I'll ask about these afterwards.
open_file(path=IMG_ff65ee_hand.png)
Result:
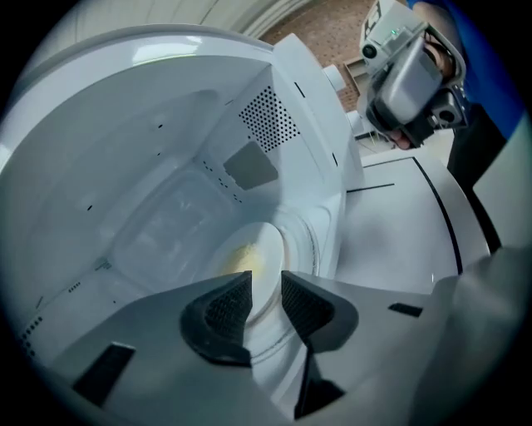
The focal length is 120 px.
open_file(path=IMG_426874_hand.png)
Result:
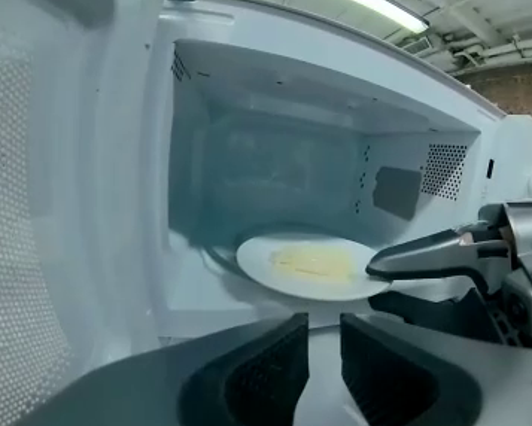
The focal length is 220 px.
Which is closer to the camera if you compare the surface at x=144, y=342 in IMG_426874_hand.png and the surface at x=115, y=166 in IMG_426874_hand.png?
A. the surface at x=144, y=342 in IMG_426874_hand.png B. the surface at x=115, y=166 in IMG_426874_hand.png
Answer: B
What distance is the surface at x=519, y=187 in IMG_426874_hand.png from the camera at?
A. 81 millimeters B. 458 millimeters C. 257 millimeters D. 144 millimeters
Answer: D
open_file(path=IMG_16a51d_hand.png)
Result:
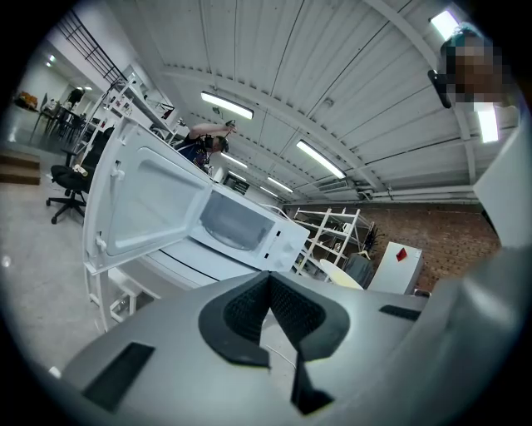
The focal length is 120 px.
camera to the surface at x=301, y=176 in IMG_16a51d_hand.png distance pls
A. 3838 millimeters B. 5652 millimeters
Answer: A
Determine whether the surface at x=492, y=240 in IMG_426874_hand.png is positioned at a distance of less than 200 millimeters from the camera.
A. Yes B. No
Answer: A
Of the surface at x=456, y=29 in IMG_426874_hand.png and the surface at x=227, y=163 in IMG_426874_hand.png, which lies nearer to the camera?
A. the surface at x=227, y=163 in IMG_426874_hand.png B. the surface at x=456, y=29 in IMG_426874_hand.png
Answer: A
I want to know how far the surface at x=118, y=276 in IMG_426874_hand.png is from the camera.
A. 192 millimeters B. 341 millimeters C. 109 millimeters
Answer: C
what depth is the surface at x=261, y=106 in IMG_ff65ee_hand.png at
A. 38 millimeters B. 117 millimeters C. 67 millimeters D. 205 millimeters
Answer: B
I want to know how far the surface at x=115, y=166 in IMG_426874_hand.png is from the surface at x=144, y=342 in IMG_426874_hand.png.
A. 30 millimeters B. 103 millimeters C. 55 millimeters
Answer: B
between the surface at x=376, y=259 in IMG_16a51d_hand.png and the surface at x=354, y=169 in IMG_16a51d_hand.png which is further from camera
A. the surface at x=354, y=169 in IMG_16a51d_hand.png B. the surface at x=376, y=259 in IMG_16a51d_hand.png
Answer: A
